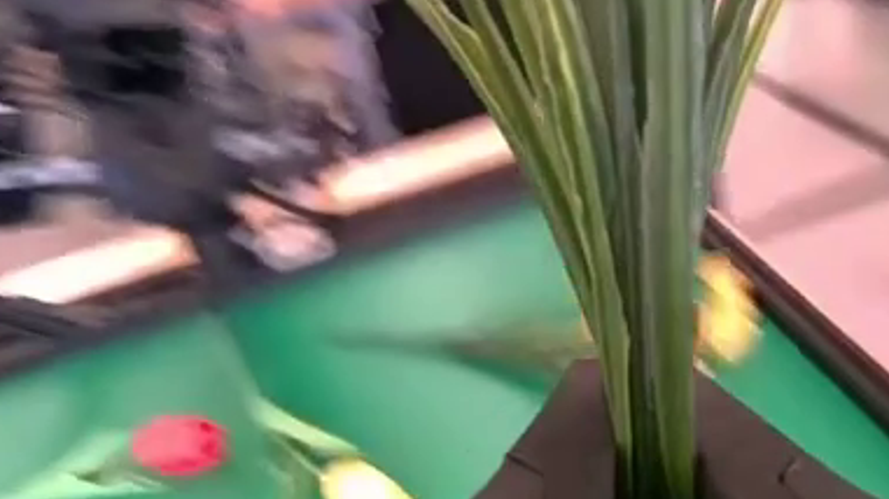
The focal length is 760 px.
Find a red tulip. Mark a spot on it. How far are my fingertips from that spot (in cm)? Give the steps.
Where the fingertips would meet: pixel (614, 399), depth ≈ 10.9 cm
Red tulip: pixel (178, 448), depth ≈ 50.2 cm
Forward = object depth − fingertip depth = 50.2 − 10.9 = 39.3 cm
Right of the fingertips ≈ -25.2 cm
Down from the fingertips ≈ 10.1 cm
Straight-line distance = √(forward² + right² + down²) = √(39.3² + (-25.2)² + 10.1²) = 47.8 cm
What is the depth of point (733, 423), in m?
0.08
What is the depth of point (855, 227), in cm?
209.5
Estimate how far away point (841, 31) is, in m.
3.25
